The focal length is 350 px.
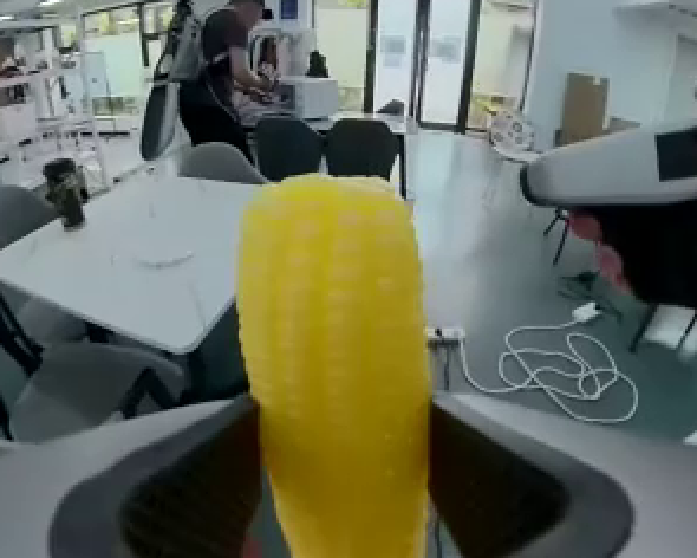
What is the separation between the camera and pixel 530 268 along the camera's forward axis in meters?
2.164

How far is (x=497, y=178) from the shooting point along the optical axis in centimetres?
363.6

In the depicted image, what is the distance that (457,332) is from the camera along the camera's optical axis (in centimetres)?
163.1

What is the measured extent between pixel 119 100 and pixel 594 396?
28.009ft

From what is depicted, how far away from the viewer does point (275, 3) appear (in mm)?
4564

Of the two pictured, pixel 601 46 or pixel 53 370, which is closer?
pixel 53 370

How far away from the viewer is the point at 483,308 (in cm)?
184.4

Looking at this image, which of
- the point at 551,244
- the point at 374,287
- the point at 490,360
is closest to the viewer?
the point at 374,287

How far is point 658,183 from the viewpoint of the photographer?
0.386 ft

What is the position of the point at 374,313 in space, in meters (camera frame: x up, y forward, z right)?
(-0.010, 0.101, 0.007)

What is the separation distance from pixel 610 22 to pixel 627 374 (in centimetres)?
559.7

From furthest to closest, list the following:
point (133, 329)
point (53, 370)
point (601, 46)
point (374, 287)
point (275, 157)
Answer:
point (601, 46) > point (275, 157) > point (53, 370) > point (133, 329) > point (374, 287)

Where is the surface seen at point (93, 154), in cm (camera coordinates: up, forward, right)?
(111.3, 281.8, -245.7)

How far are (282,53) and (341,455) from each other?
5.680m

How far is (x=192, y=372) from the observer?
1418 millimetres

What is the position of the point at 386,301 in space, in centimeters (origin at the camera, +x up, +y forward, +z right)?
(-0.6, 10.2, 1.1)

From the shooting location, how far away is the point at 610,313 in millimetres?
1768

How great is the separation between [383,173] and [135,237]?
1.520m

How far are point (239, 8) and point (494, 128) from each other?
232.2 cm

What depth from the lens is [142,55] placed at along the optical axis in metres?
5.499

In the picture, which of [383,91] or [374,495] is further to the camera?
[383,91]

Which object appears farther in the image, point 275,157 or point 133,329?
point 275,157

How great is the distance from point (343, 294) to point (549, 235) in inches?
114.98
